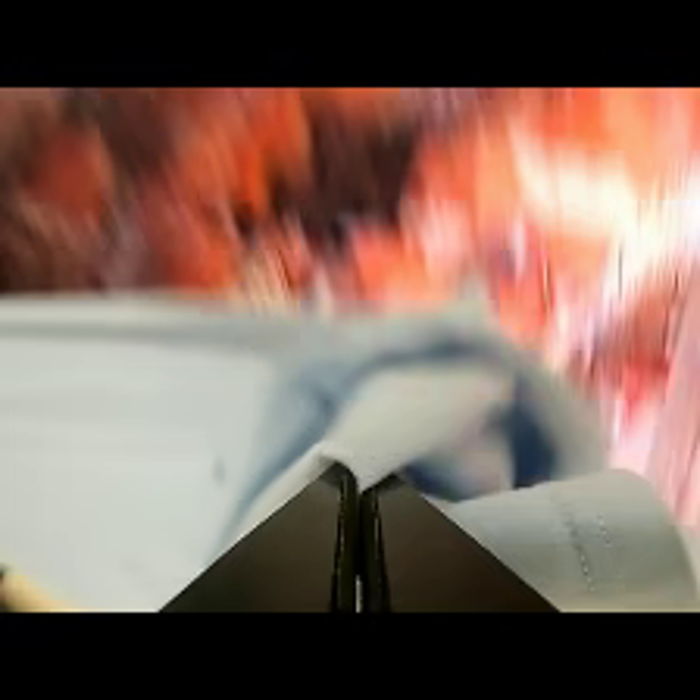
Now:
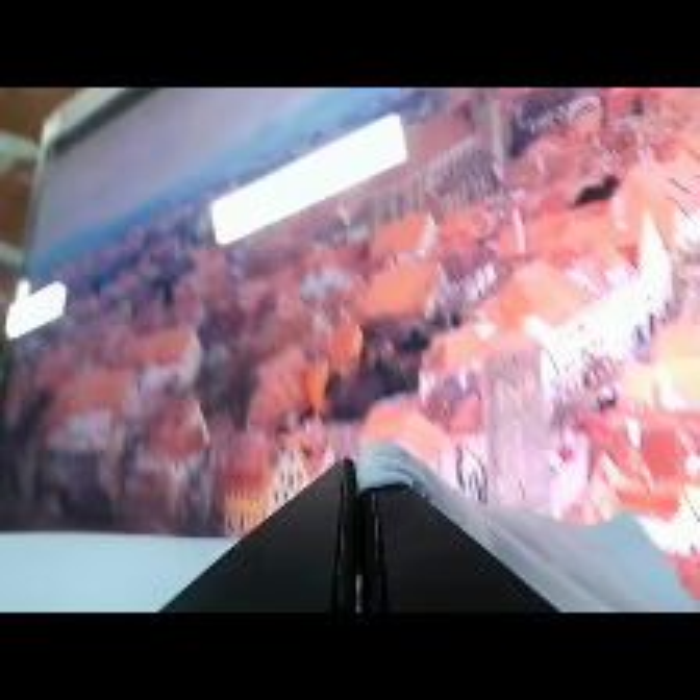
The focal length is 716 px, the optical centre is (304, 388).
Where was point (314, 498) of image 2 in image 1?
on the gripper
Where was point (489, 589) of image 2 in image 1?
on the gripper
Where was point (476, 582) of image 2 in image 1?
on the gripper
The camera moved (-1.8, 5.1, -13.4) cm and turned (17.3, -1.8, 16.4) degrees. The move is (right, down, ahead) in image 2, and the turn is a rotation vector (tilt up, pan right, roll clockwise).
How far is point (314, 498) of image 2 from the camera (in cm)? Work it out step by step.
Same point in image 1: it moves with the camera, so can't triangulate
Depth ≈ 14.9 cm
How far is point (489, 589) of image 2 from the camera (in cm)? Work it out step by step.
Same point in image 1: it moves with the camera, so can't triangulate
Depth ≈ 10.9 cm
